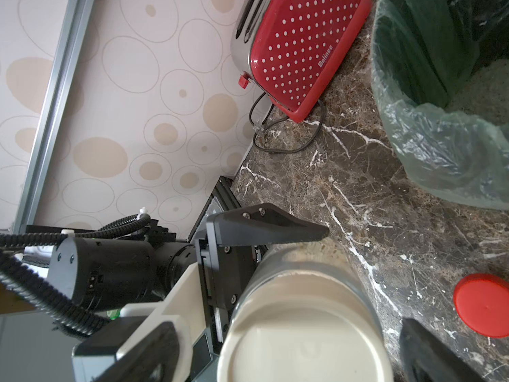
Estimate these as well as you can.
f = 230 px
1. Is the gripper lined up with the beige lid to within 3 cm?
yes
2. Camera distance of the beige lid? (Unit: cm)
10
